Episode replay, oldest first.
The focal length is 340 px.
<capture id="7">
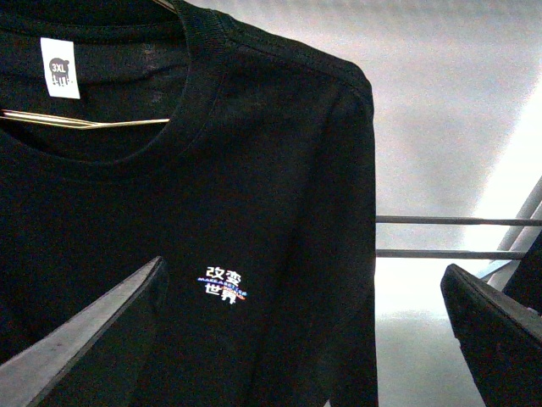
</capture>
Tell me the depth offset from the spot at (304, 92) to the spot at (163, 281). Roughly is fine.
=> -12 centimeters
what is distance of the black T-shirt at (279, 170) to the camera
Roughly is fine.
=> 24 centimeters
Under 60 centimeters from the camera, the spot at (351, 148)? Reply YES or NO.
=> YES
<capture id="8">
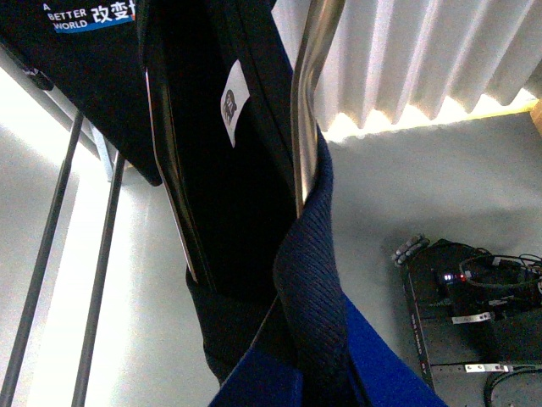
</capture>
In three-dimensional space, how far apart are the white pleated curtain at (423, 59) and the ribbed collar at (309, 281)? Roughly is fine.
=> 148 centimeters
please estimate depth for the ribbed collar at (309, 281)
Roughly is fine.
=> 7 centimeters
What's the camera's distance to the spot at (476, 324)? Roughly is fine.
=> 93 centimeters
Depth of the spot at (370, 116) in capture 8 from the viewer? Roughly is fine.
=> 151 centimeters
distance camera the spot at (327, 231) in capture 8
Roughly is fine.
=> 7 centimeters
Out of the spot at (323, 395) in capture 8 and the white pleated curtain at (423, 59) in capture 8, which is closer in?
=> the spot at (323, 395) in capture 8
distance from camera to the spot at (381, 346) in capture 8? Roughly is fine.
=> 6 centimeters
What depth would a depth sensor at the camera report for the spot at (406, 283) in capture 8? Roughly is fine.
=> 107 centimeters
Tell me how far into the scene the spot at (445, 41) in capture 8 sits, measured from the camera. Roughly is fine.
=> 120 centimeters
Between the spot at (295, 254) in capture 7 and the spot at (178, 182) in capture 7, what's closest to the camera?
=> the spot at (178, 182) in capture 7
